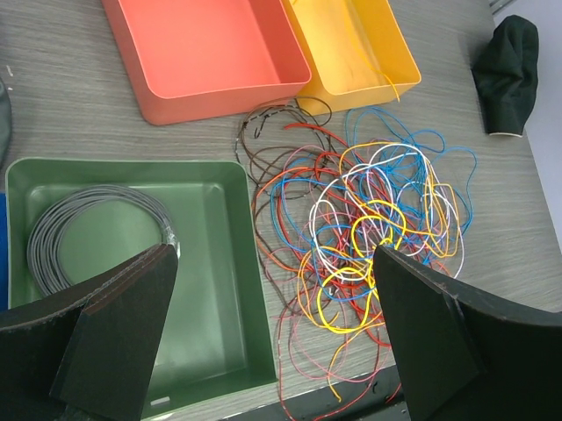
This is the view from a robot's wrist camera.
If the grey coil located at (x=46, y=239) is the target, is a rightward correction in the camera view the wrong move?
yes
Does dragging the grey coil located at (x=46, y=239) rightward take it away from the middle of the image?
no
